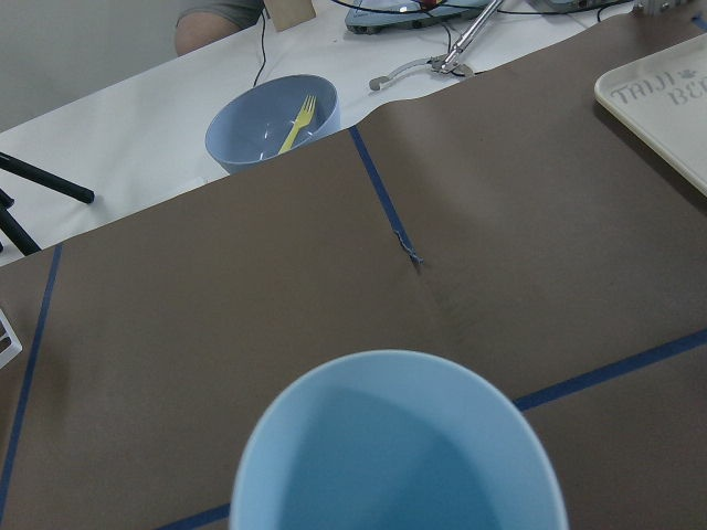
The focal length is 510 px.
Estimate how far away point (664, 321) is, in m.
0.368
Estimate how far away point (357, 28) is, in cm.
97.2
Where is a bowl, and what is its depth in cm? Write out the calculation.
Position in the image: (246, 133)
Endpoints: (205, 146), (336, 92)
Apparent size = √((336 - 205)² + (146 - 92)²) = 142 px
Real size ≈ 19.5 cm
Distance = focal length × real size / apparent size = 510 × 19.5 / 142 = 70.0 cm
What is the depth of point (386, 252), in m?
0.484
